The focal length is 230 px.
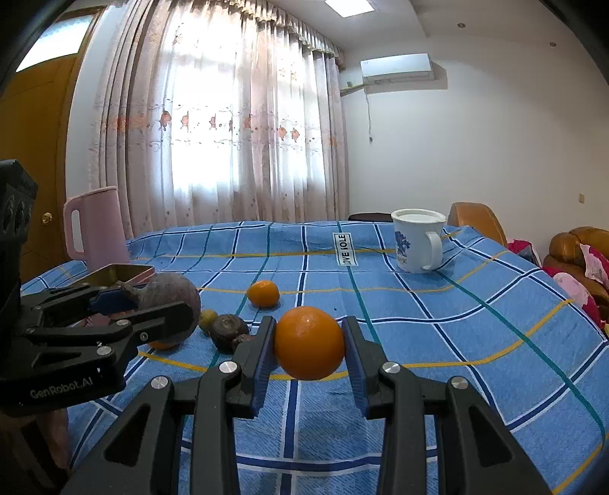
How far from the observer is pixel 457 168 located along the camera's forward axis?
1853 mm

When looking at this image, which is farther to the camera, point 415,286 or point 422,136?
point 422,136

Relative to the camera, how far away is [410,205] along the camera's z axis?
227.0cm

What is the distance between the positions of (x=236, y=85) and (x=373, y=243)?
5.154 feet

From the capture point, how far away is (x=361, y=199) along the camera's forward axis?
256.8cm

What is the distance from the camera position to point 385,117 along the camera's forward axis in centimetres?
211.2

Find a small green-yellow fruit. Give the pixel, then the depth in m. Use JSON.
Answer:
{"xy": [208, 319], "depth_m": 0.229}

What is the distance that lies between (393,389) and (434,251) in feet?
1.001

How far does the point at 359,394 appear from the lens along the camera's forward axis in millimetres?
74

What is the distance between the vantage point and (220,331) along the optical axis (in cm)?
20.4

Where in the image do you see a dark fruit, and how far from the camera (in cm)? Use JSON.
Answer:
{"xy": [227, 329], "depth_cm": 20.6}

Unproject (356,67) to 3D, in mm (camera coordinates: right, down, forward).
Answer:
(584, -2327, 2027)

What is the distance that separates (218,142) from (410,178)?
1888 mm

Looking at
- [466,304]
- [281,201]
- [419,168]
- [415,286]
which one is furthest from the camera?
[419,168]

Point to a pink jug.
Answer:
(95, 229)

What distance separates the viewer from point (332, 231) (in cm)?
48.1

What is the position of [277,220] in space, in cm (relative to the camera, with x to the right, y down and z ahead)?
(-23.3, -32.5, 179.9)

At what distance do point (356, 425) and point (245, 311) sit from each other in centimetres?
19.5

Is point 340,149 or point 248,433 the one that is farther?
point 340,149

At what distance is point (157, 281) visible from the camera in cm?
13.0
